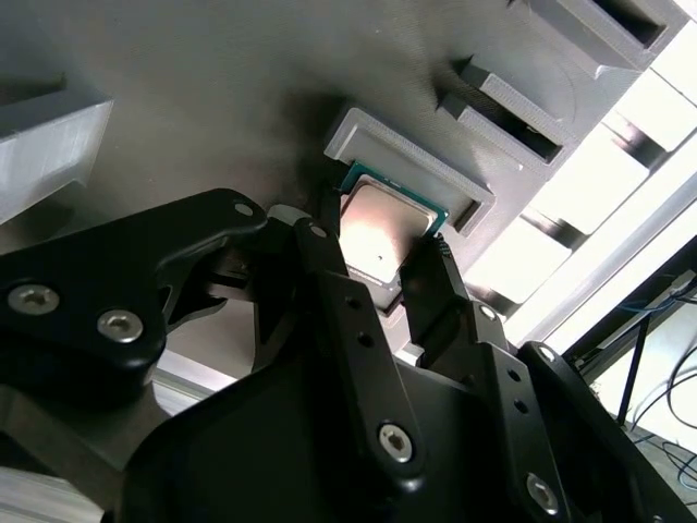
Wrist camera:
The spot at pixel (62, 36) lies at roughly 0.13 m from the camera.
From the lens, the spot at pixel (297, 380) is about 0.07 m away.
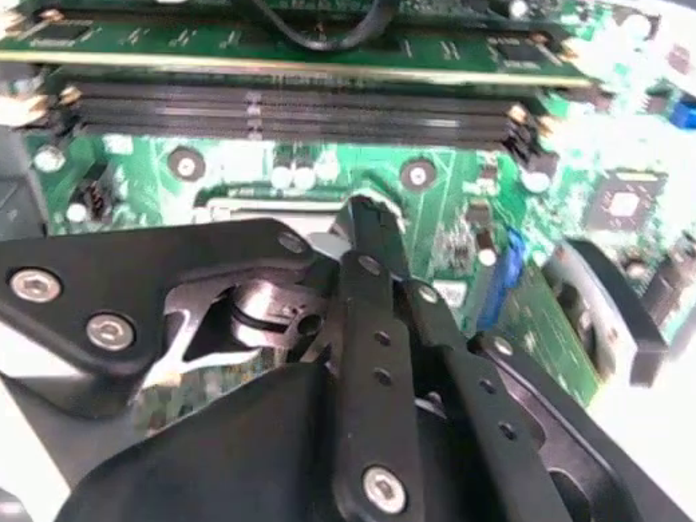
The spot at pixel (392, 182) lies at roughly 0.18 m from the camera.
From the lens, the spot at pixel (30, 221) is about 0.18 m away.
